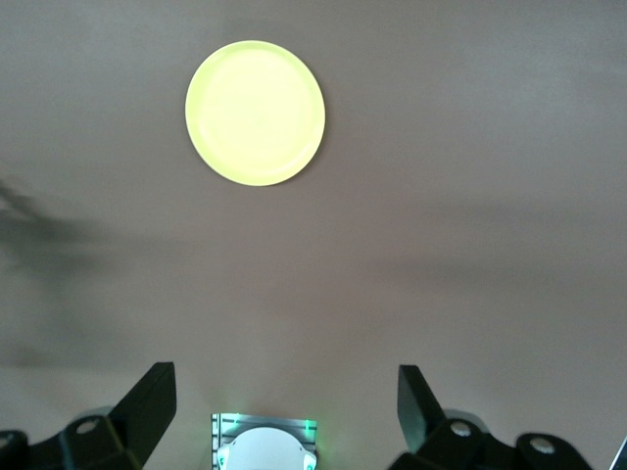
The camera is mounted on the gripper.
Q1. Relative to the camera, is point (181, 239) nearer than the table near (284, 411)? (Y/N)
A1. Y

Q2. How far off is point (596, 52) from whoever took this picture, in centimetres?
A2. Estimated at 48.2 centimetres.

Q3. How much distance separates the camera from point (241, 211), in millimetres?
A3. Estimated at 561 millimetres.

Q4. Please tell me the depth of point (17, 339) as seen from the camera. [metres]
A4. Depth: 0.642 metres.

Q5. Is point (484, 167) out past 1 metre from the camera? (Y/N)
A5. N

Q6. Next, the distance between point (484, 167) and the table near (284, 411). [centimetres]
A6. roughly 52.9 centimetres

